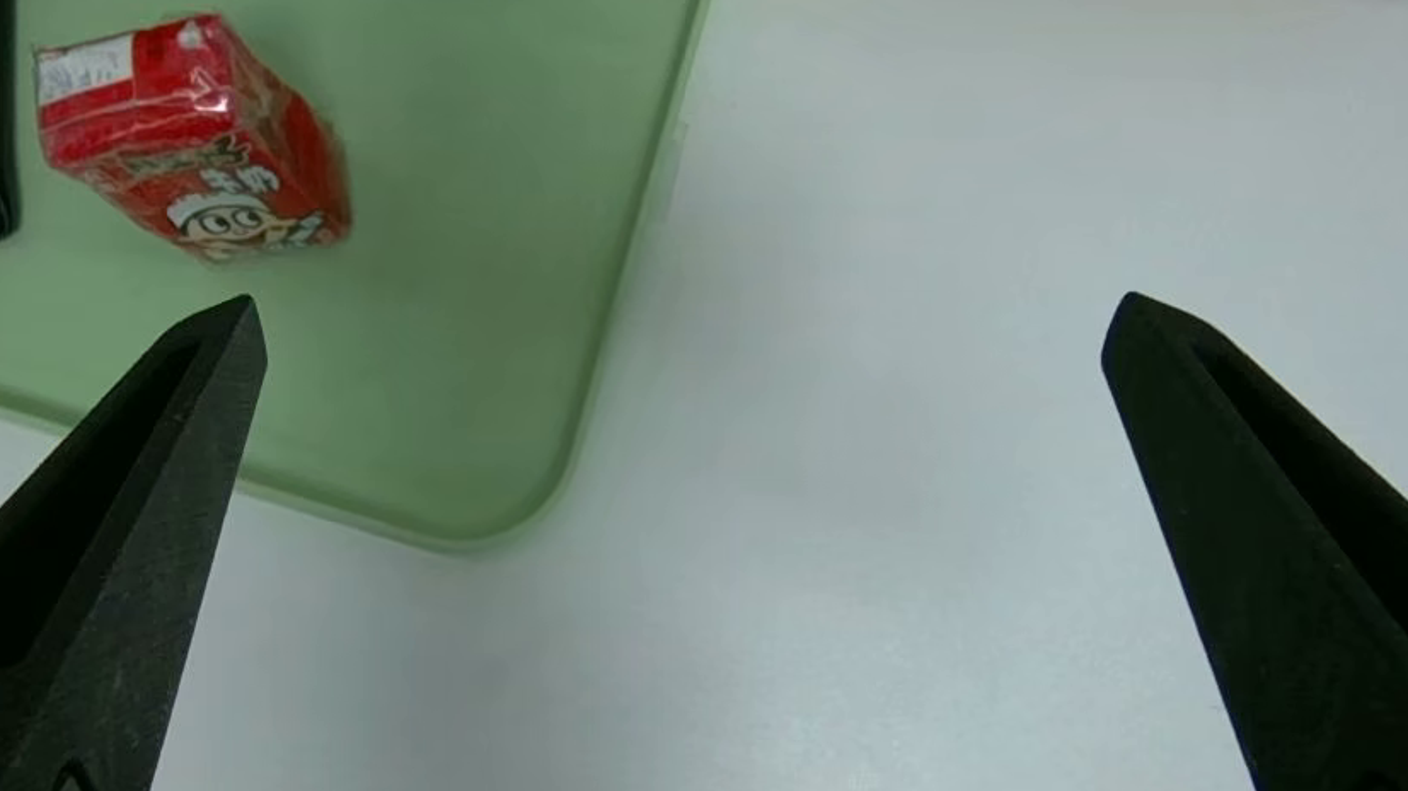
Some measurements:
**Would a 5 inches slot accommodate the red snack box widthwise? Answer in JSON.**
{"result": true}

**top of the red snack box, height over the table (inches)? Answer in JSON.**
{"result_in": 3.6}

